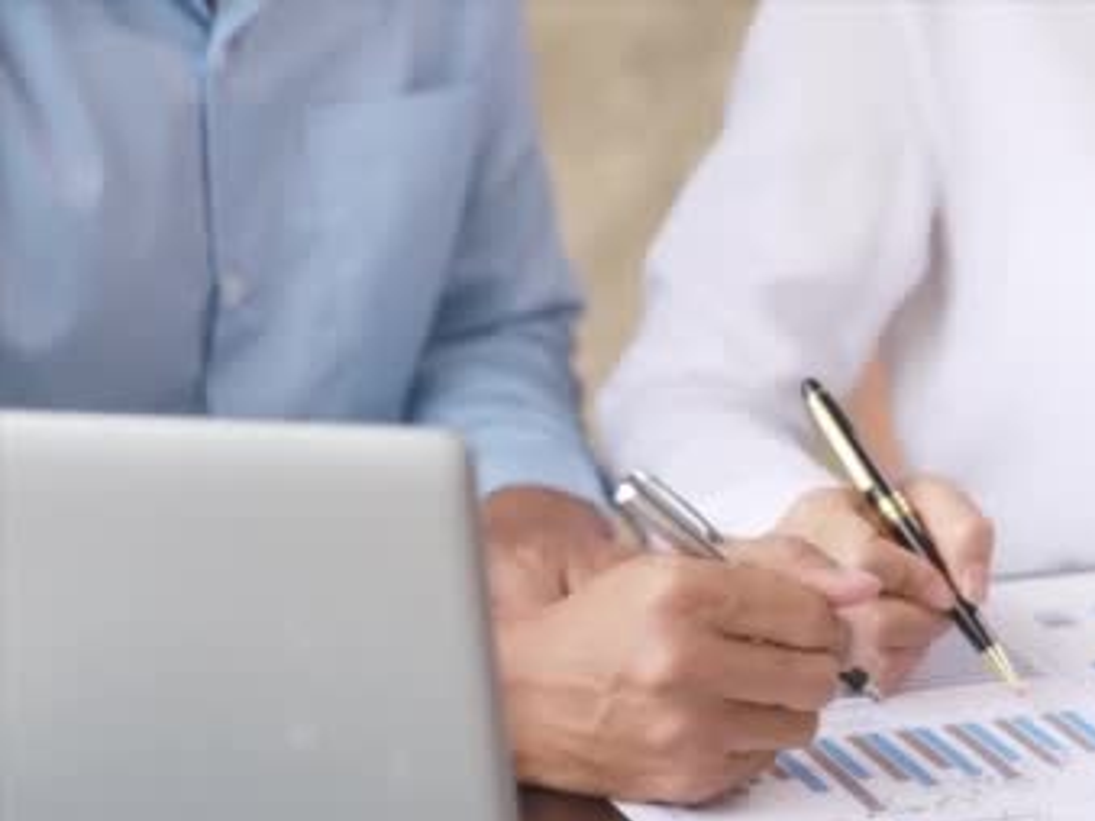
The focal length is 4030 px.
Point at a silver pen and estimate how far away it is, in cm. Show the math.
Position in the image: (686, 534)
Edges: (621, 479), (876, 696)
Apparent span = sqrt((876 - 621)^2 + (696 - 479)^2) = 335 px
Physical span ≈ 11.1 cm
Distance = focal length * physical span / apparent span = 4030 * 11.1 / 335 = 133.5 cm
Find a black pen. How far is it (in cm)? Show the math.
Position in the image: (899, 518)
Edges: (805, 383), (1019, 686)
Apparent span = sqrt((1019 - 805)^2 + (686 - 383)^2) = 371 px
Physical span ≈ 12.7 cm
Distance = focal length * physical span / apparent span = 4030 * 12.7 / 371 = 138.0 cm
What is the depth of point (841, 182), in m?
1.649
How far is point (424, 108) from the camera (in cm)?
163.0
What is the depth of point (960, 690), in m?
1.372
